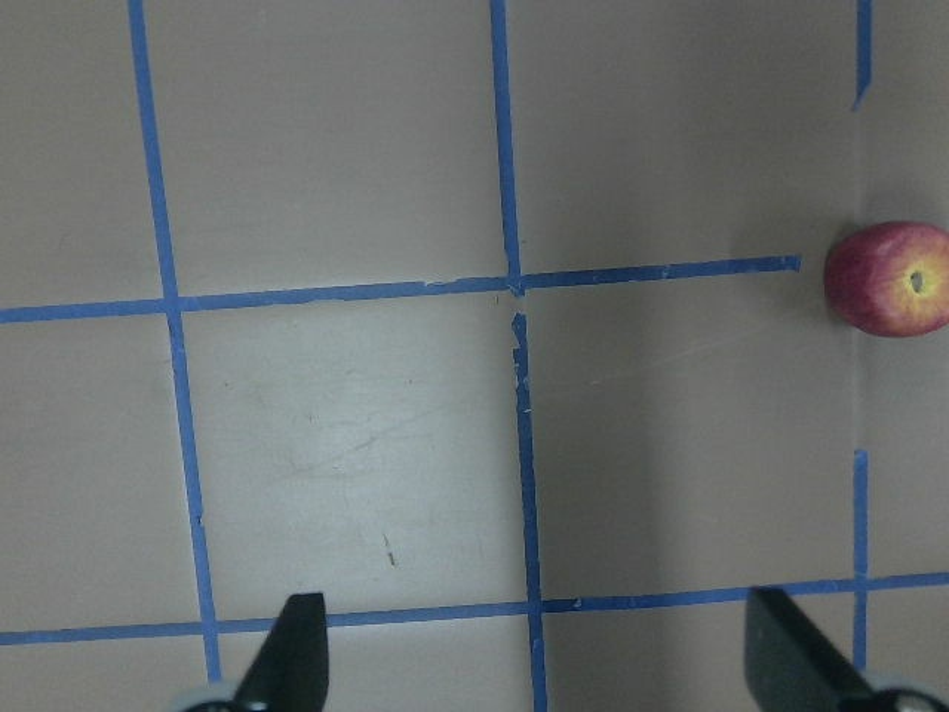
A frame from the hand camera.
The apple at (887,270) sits 0.365 metres from the gripper's fingertips.
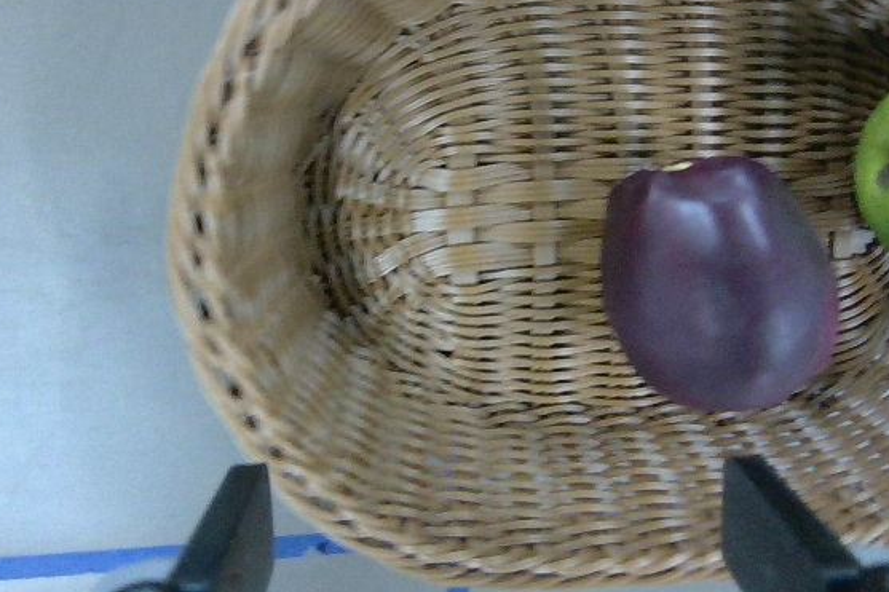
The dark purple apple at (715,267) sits 0.118 metres from the gripper's fingertips.
